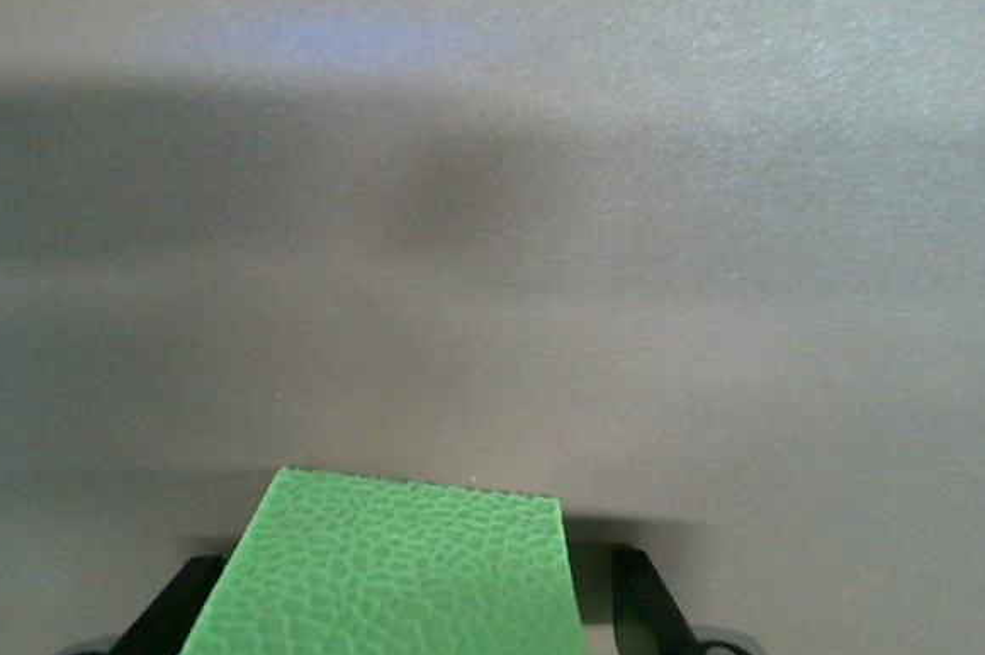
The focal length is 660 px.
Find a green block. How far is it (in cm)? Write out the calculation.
Position in the image: (372, 601)
Edge pixels: (209, 598), (573, 598)
Apparent size = 573 - 209 = 364 px
Actual size: about 6.3 cm
Distance from the camera = focal length * actual size / apparent size = 660 * 6.3 / 364 = 11.4 cm
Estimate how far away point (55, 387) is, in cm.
13.9
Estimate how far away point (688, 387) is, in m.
0.13
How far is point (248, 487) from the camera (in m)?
0.14
